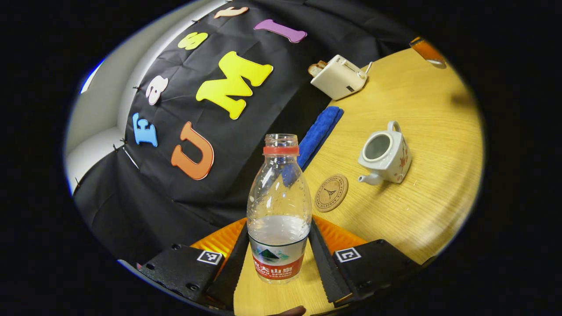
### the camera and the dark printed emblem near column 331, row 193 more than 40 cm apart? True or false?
false

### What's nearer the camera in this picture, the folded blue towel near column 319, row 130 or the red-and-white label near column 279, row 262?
the red-and-white label

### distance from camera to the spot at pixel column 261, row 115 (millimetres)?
roughly 557 mm

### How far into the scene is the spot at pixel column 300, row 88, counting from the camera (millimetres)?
roughly 535 mm

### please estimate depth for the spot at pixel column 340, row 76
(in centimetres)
roughly 34.2 cm

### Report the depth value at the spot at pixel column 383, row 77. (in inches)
roughly 11.3 in

